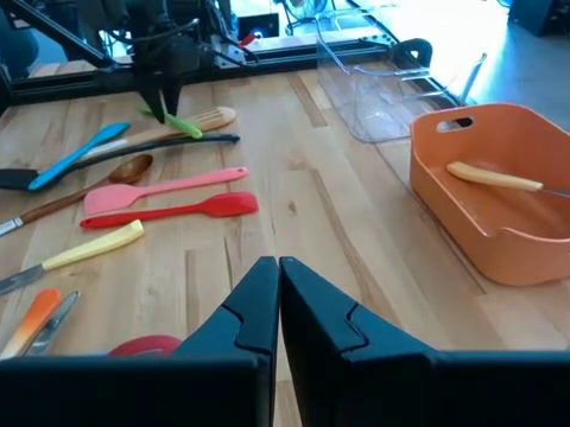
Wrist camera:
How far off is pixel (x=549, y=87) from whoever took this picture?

2.525 meters

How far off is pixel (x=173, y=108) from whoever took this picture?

0.589 meters

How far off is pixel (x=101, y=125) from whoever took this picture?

0.603 meters

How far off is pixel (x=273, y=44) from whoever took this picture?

0.795 meters

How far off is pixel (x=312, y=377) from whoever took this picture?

0.077 meters

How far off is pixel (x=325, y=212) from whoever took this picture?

0.453 meters

